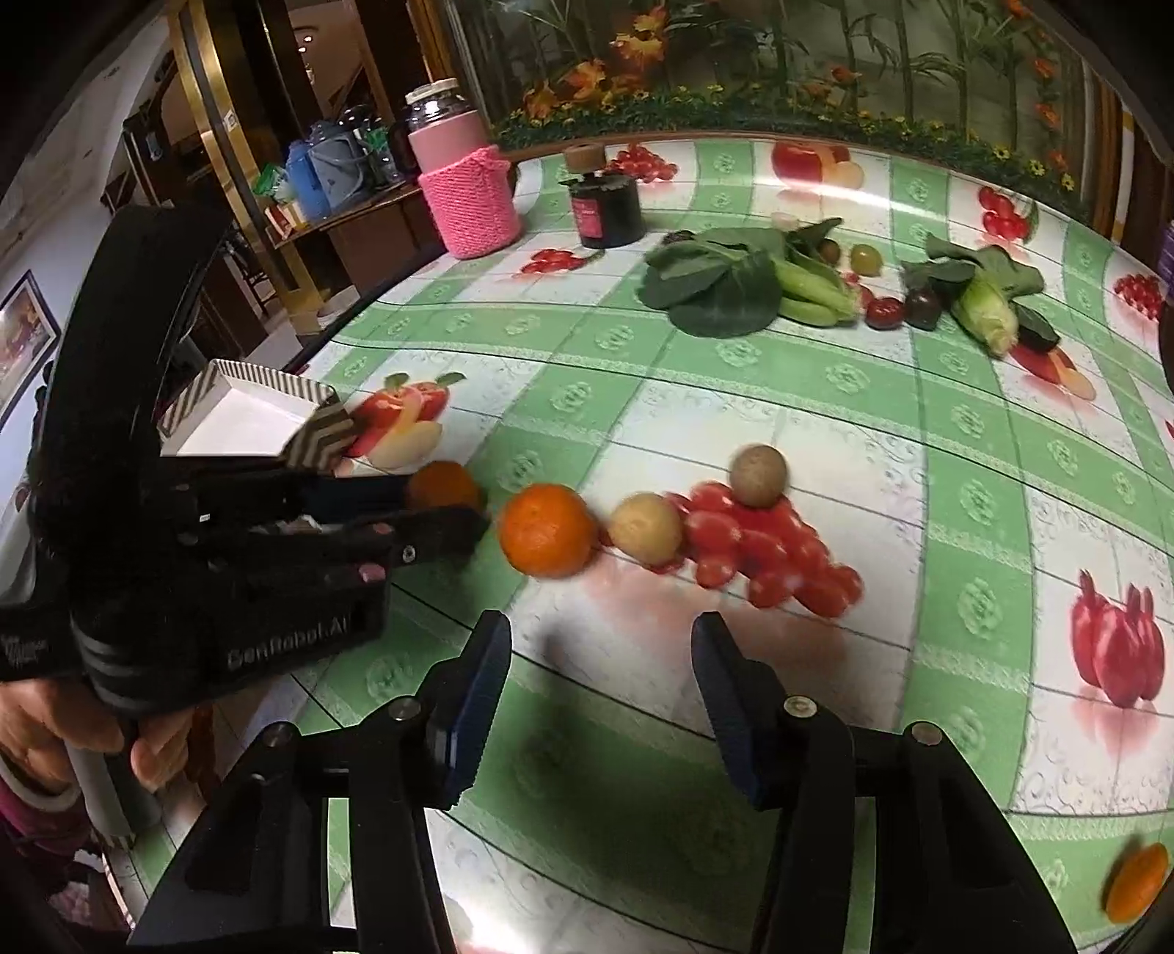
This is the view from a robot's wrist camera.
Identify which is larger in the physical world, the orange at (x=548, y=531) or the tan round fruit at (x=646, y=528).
orange
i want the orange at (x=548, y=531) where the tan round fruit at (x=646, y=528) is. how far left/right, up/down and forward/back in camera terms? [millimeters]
right: 31 / up: 1 / back: 2
